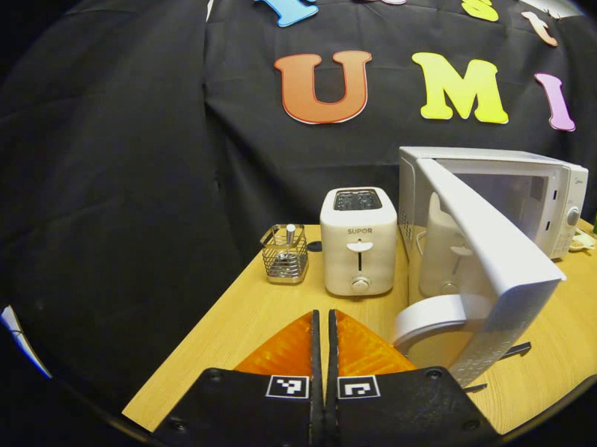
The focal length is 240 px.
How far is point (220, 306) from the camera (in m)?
0.352
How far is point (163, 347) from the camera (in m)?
0.525
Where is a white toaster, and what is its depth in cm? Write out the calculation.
Pixel: (358, 214)
Opposite edges: (322, 242), (396, 239)
Size in the image = sqrt((396 - 322)^2 + (242 - 239)^2) = 74 px
Real size ≈ 11.1 cm
Depth = focal length * real size / size in the image = 240 * 11.1 / 74 = 36.0 cm
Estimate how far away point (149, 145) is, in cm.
48.2
